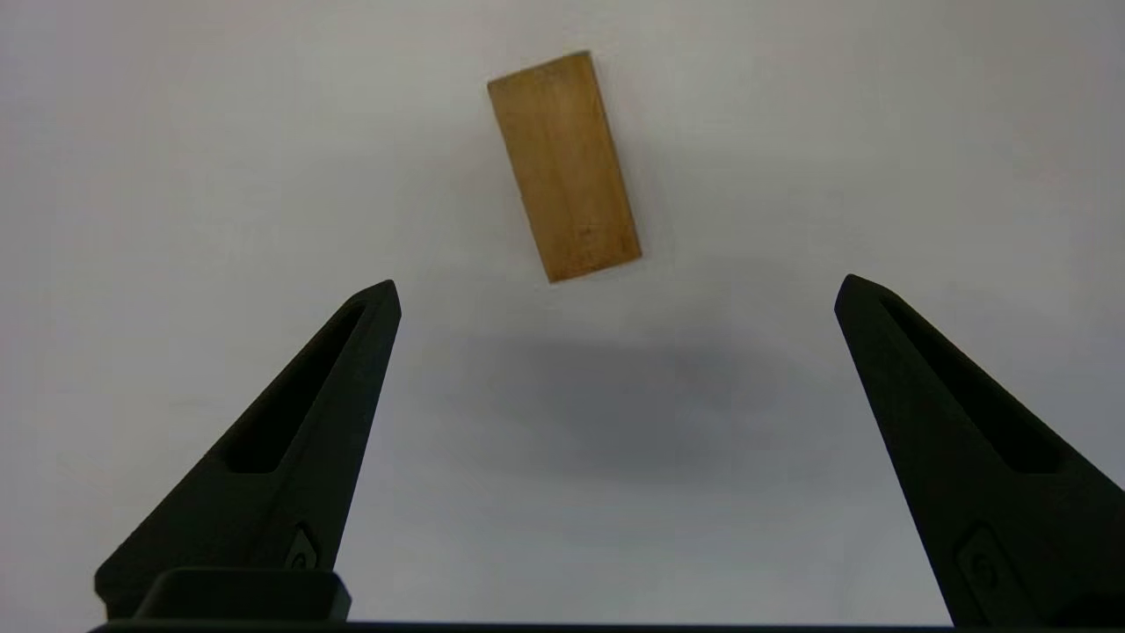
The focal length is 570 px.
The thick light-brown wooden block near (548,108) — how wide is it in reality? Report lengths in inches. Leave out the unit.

1.3

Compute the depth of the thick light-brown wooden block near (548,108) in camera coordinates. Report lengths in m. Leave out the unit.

0.174

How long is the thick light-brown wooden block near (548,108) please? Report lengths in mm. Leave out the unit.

64

